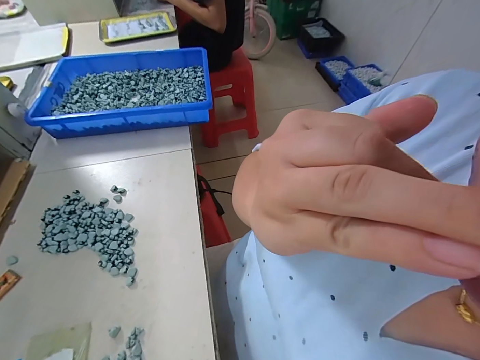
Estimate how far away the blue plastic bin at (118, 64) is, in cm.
51.4
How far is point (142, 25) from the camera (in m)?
0.760
